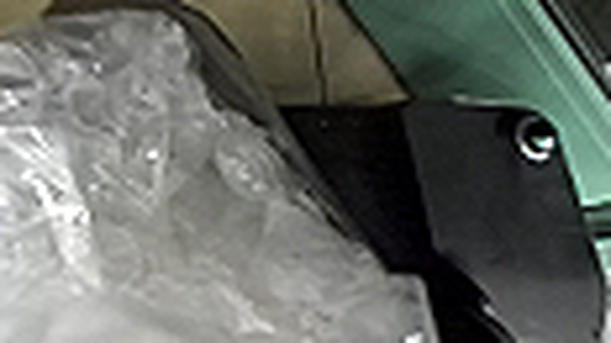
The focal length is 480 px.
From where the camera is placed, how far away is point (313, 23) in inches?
34.98

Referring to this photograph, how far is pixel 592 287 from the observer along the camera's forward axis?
59.8 cm

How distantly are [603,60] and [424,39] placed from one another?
24.7cm

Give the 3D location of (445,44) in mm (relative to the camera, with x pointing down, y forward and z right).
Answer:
(-195, 779, 213)

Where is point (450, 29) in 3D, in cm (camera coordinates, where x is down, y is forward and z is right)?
(-21.0, 74.9, 21.2)

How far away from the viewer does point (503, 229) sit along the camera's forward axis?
1.871 ft

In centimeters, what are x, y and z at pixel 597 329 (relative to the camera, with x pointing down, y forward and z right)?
(18.5, 58.1, 33.8)

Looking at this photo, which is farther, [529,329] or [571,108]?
[571,108]

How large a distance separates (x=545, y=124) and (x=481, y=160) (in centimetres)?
11.1

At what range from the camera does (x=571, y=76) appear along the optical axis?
2.209ft

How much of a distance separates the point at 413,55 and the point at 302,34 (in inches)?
7.69

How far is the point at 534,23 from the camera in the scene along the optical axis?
0.667 m

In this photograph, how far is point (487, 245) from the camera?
21.80 inches

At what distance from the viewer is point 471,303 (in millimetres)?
459

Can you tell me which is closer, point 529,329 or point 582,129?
point 529,329

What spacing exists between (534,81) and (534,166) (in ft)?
0.470

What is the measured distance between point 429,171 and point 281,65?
37.6 centimetres

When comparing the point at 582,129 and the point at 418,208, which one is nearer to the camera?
the point at 418,208

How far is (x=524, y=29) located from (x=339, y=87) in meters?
0.298

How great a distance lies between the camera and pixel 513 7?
2.192 ft

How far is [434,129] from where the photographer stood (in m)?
0.580
